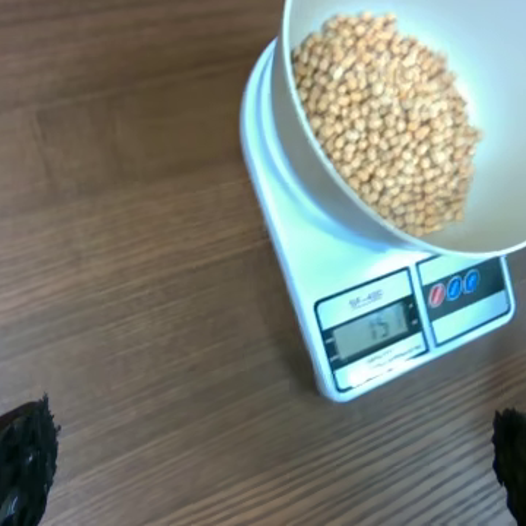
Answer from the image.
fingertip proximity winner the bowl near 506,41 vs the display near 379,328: display
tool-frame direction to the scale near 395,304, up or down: down
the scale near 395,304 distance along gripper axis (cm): 17
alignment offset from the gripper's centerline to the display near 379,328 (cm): right by 5, down by 8
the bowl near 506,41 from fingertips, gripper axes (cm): right by 12, up by 7, forward by 22
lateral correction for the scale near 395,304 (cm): right by 6
